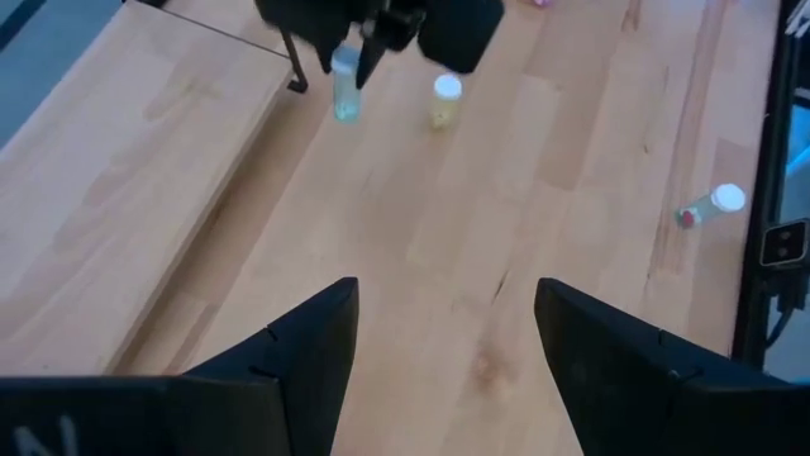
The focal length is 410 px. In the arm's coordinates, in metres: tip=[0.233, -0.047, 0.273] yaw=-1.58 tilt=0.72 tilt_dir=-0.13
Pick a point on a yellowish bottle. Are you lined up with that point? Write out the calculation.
Yellowish bottle: at (446, 115)
Going straight down, the gripper lands at: (389, 364)
Error right in the image ≈ 0.054 m
Error up in the image ≈ 0.247 m
Image right, in the arm's axes = (cos(yaw), sin(yaw)) = (cos(-1.58), sin(-1.58)) = (-0.009, -1.000)
Image up, in the arm's axes = (-sin(yaw), cos(yaw)) = (1.000, -0.009)
Move = error right * image right + error up * image up = 0.054 * (-0.009, -1.000) + 0.247 * (1.000, -0.009) = (0.247, -0.056) m
New position = tip + move = (0.233, -0.047) + (0.247, -0.056) = (0.480, -0.103) m
Length of the move = sqrt(0.247^2 + (-0.056)^2) = 0.253 m
Lined up (within 0.02 m)? 0.253 >= 0.02, so no
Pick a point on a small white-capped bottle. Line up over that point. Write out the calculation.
Small white-capped bottle: at (724, 202)
Going straight down, the gripper lands at: (389, 364)
Error right in the image ≈ 0.303 m
Error up in the image ≈ 0.138 m
Image right, in the arm's axes = (cos(yaw), sin(yaw)) = (cos(-1.58), sin(-1.58)) = (-0.009, -1.000)
Image up, in the arm's axes = (-sin(yaw), cos(yaw)) = (1.000, -0.009)
Move = error right * image right + error up * image up = 0.303 * (-0.009, -1.000) + 0.138 * (1.000, -0.009) = (0.135, -0.304) m
New position = tip + move = (0.233, -0.047) + (0.135, -0.304) = (0.368, -0.351) m
Length of the move = sqrt(0.135^2 + (-0.304)^2) = 0.333 m
Lined up before moving (within 0.02 m)? 0.333 >= 0.02, so no
